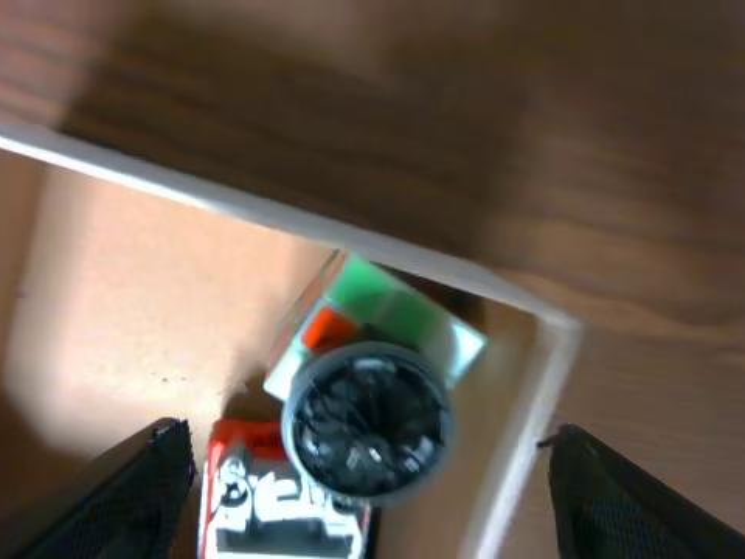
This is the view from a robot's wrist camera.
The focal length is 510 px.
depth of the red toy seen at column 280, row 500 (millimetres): 179
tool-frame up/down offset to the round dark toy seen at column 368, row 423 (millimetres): down: 30
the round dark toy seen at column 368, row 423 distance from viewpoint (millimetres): 149
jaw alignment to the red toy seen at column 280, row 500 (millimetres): left: 30 and down: 76
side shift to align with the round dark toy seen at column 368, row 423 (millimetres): right: 1
